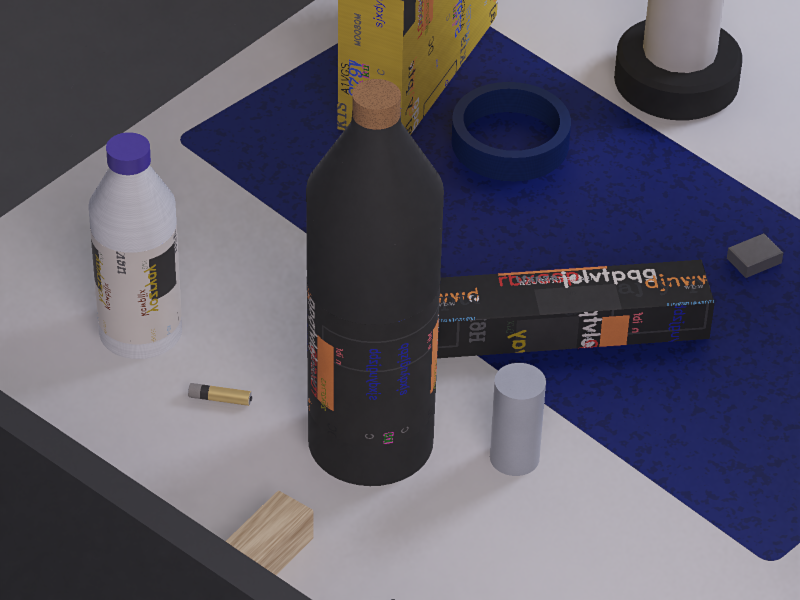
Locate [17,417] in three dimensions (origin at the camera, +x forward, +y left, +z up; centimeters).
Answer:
(147.7, 21.7, -6.7)

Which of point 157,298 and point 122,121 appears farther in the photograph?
point 122,121

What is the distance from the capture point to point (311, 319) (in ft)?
5.647

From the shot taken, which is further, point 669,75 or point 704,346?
point 669,75

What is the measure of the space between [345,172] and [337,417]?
203mm

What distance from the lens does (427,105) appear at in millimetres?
2081

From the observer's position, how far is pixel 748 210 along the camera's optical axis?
2.008 meters

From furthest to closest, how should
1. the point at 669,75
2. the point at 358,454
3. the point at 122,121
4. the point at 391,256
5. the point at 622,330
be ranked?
the point at 122,121, the point at 669,75, the point at 622,330, the point at 358,454, the point at 391,256

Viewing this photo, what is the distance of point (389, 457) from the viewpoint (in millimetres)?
1777

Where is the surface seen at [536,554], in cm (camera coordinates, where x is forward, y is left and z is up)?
(175.2, -9.2, -17.1)

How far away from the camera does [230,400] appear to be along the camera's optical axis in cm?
184.2

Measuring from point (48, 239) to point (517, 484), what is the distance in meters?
0.424

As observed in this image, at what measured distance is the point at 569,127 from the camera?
6.688ft

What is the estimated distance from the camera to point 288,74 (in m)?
2.118

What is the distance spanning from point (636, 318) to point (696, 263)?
0.220ft

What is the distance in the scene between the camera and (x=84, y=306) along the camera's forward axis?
191.7 centimetres

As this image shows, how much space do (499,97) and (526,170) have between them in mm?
85
